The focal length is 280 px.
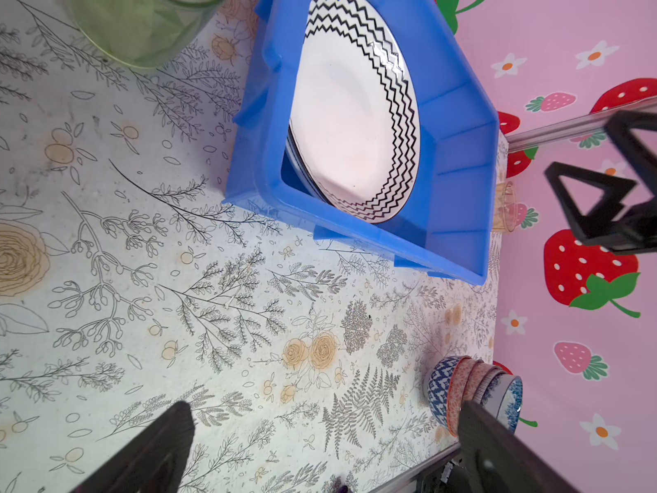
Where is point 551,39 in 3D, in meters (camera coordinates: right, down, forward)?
(0.423, -0.366, 0.542)

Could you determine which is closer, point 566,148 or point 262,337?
point 262,337

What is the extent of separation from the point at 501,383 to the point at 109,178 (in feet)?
1.612

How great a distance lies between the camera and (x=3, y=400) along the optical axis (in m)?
0.153

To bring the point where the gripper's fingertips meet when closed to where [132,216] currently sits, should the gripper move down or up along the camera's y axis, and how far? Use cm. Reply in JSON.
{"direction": "up", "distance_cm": 7.5}

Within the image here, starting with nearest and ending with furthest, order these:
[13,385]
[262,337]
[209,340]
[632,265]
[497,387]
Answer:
[13,385] → [209,340] → [262,337] → [497,387] → [632,265]

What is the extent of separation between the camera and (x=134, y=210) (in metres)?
0.197

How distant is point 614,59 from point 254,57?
724 mm

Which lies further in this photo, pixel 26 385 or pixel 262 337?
pixel 262 337

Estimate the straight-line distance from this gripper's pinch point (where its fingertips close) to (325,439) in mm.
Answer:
273

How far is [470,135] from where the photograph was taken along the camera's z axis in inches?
17.55

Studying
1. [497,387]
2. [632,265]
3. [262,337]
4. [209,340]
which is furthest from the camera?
[632,265]

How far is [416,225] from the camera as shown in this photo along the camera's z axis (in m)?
0.443

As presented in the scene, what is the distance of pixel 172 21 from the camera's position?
14.4cm

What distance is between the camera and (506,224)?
477 mm

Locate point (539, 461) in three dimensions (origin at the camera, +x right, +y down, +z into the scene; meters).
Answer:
(0.051, 0.048, 0.064)

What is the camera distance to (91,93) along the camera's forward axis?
18.4 centimetres

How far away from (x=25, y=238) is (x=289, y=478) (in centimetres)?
29.6

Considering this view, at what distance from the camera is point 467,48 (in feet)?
1.907

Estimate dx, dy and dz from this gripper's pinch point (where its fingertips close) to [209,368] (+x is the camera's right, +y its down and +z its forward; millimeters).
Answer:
(-100, 42, 138)

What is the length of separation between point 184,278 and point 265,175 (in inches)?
4.56

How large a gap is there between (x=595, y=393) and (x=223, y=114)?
2.869 ft

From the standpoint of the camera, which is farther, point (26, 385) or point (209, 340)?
point (209, 340)

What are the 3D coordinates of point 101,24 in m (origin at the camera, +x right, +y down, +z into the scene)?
(-0.125, -0.114, 0.156)

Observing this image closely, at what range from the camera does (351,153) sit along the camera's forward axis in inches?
12.52

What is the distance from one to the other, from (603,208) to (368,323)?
0.278 meters

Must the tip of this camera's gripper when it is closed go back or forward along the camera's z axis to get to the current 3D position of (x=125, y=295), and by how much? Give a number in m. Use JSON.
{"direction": "forward", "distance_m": 0.101}
